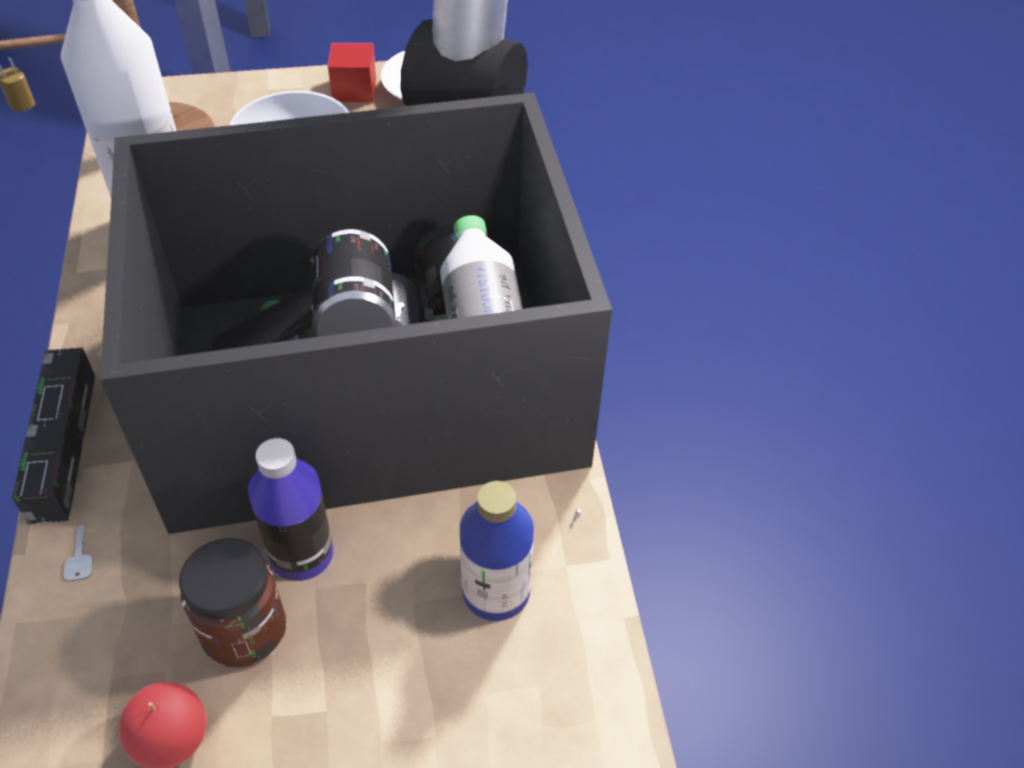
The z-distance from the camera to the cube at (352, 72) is 1359 mm.
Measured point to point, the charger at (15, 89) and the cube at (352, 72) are 402 mm apart.
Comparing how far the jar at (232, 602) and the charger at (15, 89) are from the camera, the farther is the charger.
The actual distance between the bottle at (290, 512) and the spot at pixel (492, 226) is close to 429 mm.
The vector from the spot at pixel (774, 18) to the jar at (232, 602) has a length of 2933 mm.
